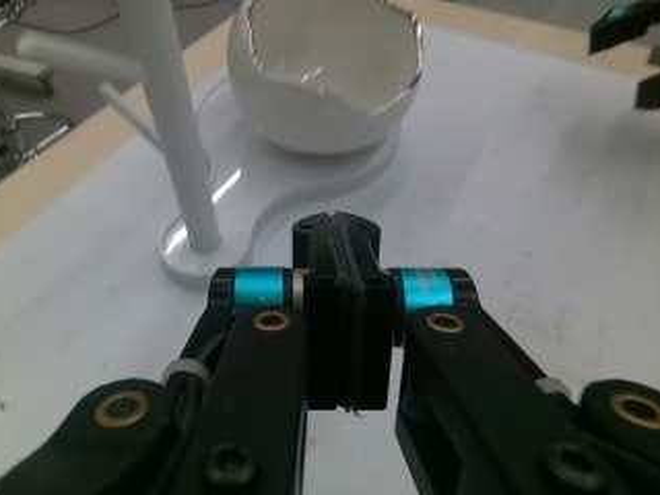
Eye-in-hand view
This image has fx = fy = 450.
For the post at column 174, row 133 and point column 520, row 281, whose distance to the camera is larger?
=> Point column 520, row 281
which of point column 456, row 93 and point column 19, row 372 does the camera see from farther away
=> Point column 456, row 93
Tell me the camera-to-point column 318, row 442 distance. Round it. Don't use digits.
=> Twenty-two centimetres
